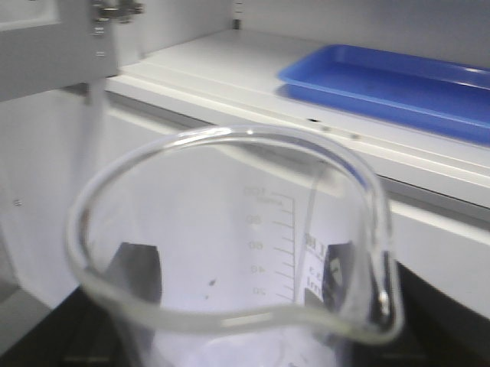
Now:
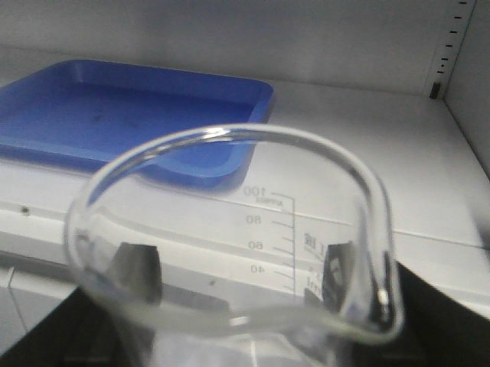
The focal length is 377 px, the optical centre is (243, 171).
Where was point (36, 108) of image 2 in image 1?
[321, 76]
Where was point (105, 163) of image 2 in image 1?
[414, 111]
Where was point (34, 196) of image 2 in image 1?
[357, 128]
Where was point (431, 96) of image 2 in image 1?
out of view
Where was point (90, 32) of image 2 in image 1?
[339, 24]
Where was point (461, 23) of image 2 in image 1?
out of view
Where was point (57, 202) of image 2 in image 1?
[375, 134]
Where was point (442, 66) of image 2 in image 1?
out of view
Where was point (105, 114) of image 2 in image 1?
[374, 85]
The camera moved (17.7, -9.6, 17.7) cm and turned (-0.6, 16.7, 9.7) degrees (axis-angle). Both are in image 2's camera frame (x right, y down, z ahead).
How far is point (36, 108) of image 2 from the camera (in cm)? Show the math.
In image 1: (321, 76)
Lens distortion: small
Without the rotation = (321, 76) rotated by (0.6, -16.7, -9.7) degrees = (193, 70)
Parallax in x = 193 − 36 = 157 px
Pixels from centre = 193 − 243 = -50 px
Depth = (focal length × move right − pixels from centre × move ahead) ÷ parallax = (377 × 17.7 − (-50) × 17.7) ÷ 157 = (6672.9 − (-885)) ÷ 157 = 7557.9 ÷ 157 = 48.1 cm
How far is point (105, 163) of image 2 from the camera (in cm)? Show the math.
In image 1: (414, 111)
Lens distortion: small
Without the rotation = (414, 111) rotated by (0.6, -16.7, -9.7) degrees = (283, 95)
Parallax in x = 283 − 105 = 178 px
Pixels from centre = 283 − 243 = 40 px
Depth = (focal length × move right − pixels from centre × move ahead) ÷ parallax = (377 × 17.7 − 40 × 17.7) ÷ 178 = (6672.9 − 708) ÷ 178 = 5964.9 ÷ 178 = 33.5 cm
